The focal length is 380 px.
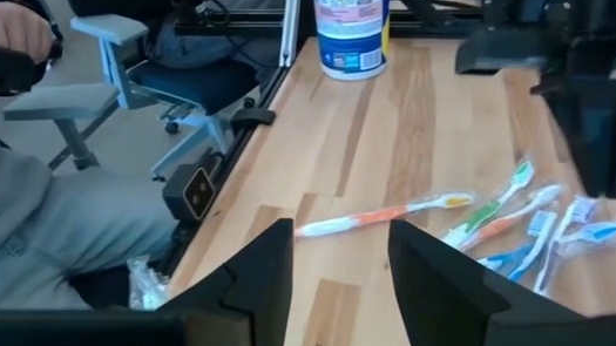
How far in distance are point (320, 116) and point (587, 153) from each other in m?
0.336

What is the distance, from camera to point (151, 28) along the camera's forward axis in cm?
123.7

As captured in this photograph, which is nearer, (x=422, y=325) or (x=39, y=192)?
(x=422, y=325)

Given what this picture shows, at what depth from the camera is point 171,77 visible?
4.330ft

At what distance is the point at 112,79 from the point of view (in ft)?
4.521

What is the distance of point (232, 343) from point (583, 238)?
0.394 meters

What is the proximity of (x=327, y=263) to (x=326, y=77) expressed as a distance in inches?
13.09

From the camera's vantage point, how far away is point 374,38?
0.537 meters

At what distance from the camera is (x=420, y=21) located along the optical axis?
644 millimetres

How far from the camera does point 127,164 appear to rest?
1.845m

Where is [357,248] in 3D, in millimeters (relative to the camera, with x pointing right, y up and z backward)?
(47, -72, -369)

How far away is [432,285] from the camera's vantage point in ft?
0.250

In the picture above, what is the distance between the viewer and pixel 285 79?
608 millimetres

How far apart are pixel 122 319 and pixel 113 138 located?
87.91 inches

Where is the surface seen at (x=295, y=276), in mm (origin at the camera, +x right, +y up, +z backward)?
(-12, -96, -356)

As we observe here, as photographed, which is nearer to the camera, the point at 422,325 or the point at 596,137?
the point at 422,325

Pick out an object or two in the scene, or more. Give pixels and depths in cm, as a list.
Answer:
- table (329, 168): 45.2 cm

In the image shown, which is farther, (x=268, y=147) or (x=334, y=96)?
(x=334, y=96)
